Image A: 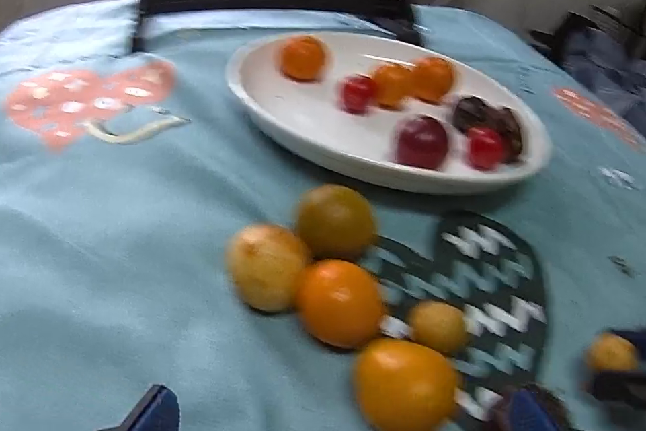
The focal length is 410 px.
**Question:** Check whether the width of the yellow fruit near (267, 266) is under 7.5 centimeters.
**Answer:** Yes

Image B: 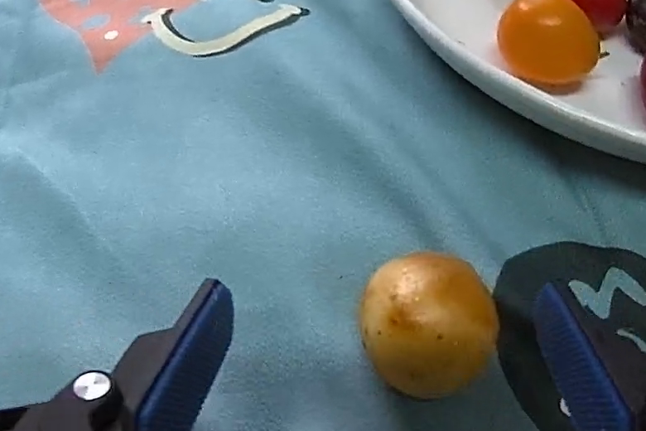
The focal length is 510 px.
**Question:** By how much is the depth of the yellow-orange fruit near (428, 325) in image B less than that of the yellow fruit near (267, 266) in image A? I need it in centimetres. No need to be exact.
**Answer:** 6 centimeters

